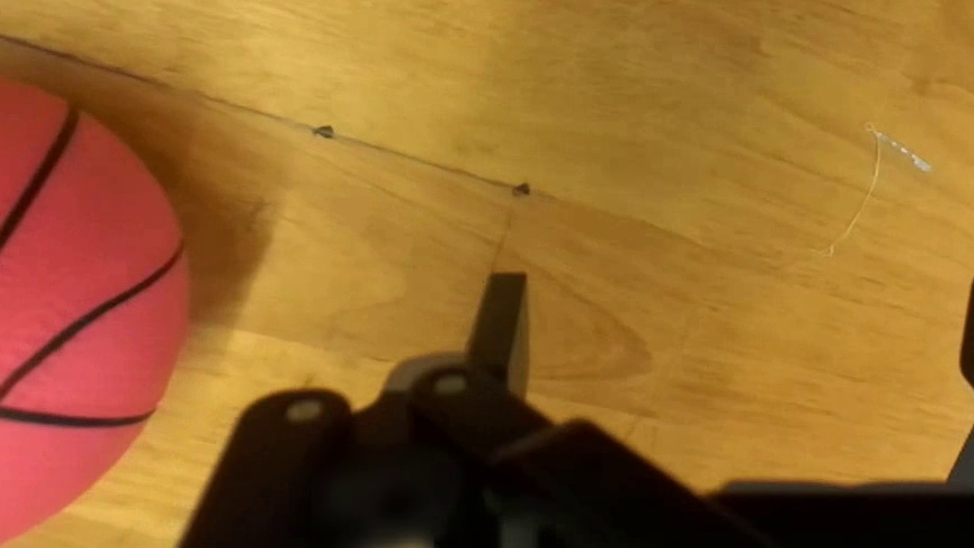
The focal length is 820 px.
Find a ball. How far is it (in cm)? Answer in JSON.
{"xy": [32, 275], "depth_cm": 17.2}
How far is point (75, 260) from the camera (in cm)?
18.1
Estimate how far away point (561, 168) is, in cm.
28.9
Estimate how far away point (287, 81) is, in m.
0.261
